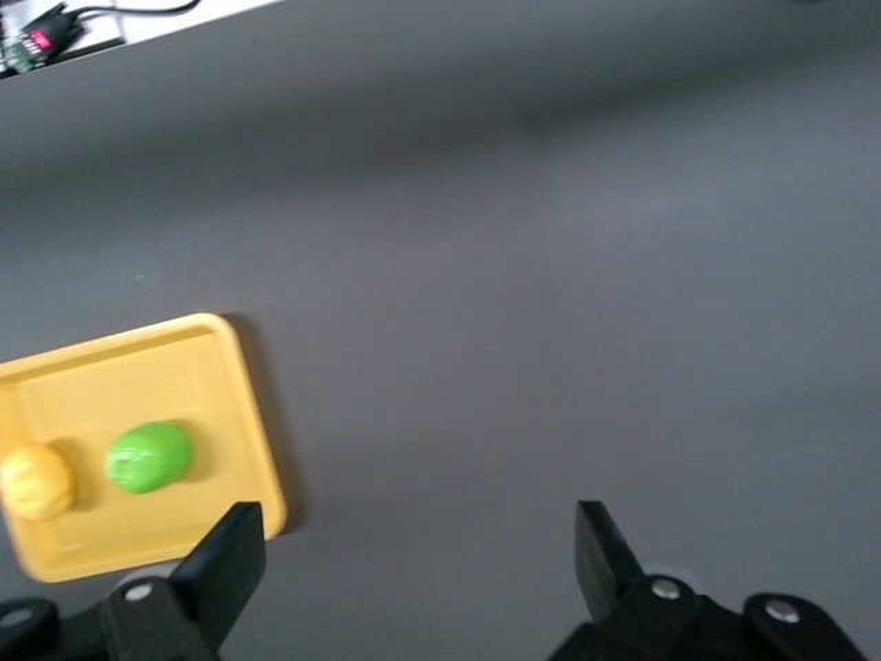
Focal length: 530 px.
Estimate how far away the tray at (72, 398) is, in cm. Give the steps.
Physical size: about 26.3 cm
Edge pixels: (101, 339), (157, 561)
Size in pixels = sqrt((157 - 101)^2 + (561 - 339)^2) = 229 px
Depth = focal length * physical size / size in pixels = 530 * 26.3 / 229 = 60.9 cm
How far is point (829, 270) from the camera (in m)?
0.54
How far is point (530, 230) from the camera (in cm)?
55.8
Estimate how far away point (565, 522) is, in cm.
59.0
